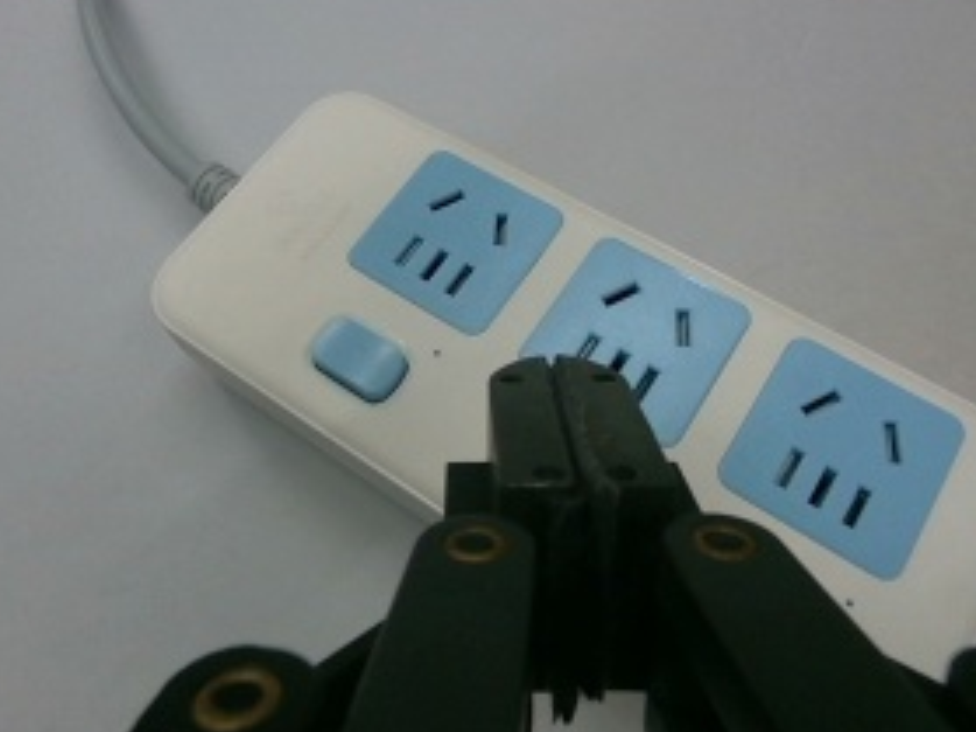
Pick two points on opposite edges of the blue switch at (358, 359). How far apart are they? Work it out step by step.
Real size ≈ 1.2 cm
Edges: (343, 383), (376, 333)
Size in the image = sqrt((376 - 343)^2 + (383 - 333)^2) = 60 px
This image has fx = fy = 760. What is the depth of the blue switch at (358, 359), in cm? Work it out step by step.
Distance from the camera = focal length * real size / size in the image = 760 * 1.2 / 60 = 15.2 cm
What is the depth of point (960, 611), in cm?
12.5
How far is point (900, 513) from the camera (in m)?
0.13
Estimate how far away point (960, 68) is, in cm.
20.8
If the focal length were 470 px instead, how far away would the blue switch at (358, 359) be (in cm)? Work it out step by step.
Distance from the camera = focal length * real size / size in the image = 470 * 1.2 / 60 = 9.4 cm
